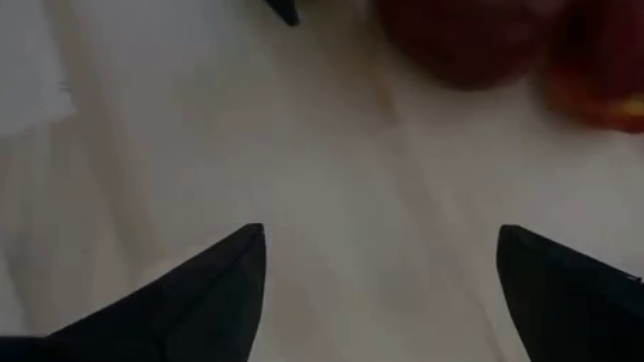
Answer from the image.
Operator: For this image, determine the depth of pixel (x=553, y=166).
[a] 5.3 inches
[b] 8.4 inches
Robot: [b]
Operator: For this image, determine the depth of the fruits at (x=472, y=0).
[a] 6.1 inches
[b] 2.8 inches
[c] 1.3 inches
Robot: [a]
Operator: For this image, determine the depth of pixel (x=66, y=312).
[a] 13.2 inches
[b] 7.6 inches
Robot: [b]
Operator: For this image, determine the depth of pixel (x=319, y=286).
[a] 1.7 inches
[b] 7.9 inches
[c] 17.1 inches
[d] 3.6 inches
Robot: [b]
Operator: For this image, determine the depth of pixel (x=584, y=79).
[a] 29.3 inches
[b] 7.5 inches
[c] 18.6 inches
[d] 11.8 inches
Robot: [b]
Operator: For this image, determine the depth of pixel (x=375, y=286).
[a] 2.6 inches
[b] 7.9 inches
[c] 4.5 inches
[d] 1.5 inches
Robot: [b]
